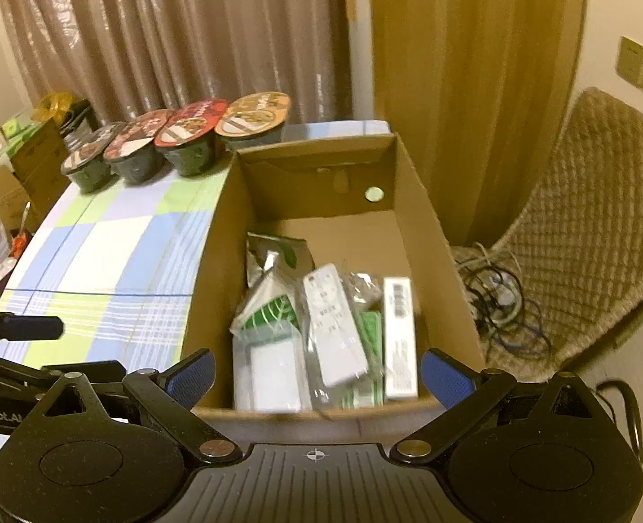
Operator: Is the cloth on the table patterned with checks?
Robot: Yes, it is.
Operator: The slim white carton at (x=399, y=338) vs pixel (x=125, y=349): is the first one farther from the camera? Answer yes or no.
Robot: No
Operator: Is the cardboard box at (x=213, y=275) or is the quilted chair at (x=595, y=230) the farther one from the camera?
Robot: quilted chair
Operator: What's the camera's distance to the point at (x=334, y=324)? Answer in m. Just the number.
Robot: 0.292
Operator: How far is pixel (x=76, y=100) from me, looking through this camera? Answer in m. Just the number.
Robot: 1.243
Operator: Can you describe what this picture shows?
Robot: A black gripper faces an open cardboard box holding several packaged items, next to a table with a plaid cloth and a row of lidded cups, with a chair draped in quilted fabric on the right.
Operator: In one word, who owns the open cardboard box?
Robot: Unknown
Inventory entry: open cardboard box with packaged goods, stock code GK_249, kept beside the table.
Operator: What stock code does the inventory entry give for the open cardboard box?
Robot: The stock code is GK_249.
